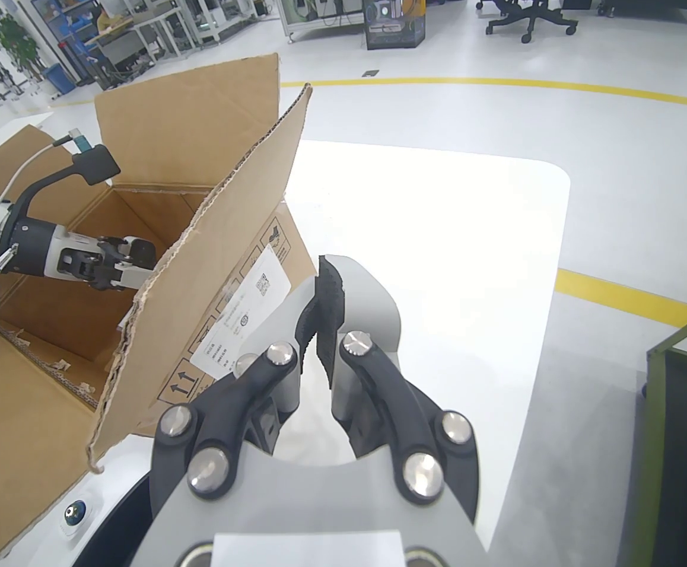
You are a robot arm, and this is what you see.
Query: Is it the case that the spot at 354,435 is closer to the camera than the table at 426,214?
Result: Yes
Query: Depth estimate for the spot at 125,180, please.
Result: 37.1 cm
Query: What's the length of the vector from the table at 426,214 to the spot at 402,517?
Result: 43.5 cm
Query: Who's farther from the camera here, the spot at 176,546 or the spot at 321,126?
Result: The spot at 321,126
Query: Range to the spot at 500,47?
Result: 209.1 cm
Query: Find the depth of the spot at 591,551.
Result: 65.5 cm
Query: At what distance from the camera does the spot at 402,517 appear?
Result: 5.2 cm
